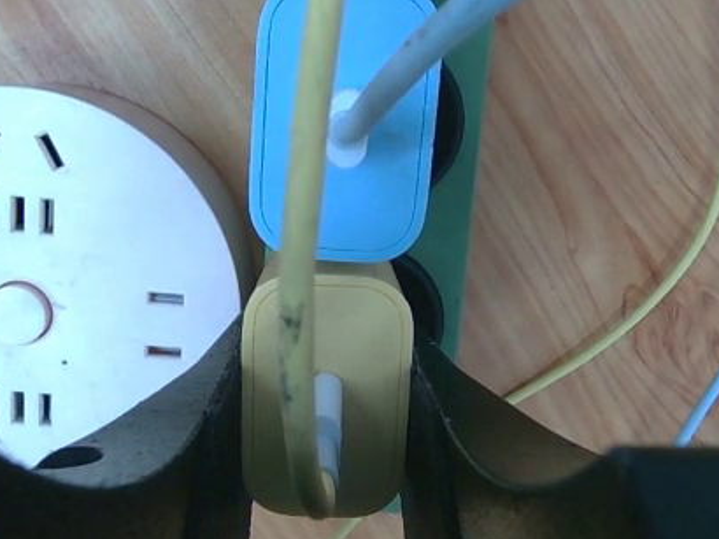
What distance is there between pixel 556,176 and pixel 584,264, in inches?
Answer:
1.0
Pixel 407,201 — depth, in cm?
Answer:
10.3
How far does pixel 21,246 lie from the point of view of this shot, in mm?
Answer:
144
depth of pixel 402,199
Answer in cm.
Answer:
10.3
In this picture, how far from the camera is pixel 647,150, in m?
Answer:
0.180
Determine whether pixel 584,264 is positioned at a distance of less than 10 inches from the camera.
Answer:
Yes
